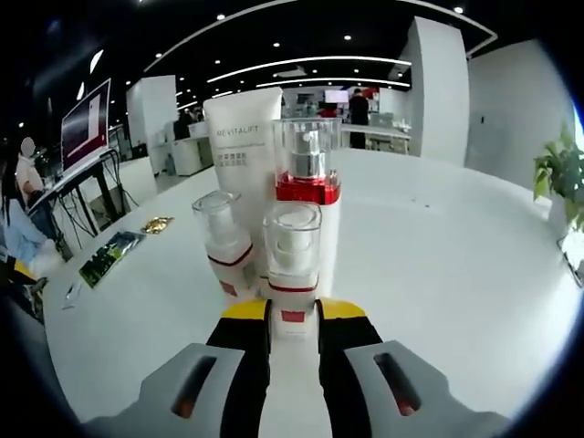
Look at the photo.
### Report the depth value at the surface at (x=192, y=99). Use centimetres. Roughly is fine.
405 cm

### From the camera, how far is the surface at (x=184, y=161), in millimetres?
3081 mm

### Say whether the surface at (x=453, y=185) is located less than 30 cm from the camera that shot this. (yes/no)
no

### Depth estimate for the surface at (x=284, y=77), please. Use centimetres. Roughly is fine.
446 cm

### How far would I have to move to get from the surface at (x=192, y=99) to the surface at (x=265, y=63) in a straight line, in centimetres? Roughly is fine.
222 cm

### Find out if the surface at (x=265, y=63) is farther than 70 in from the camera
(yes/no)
yes

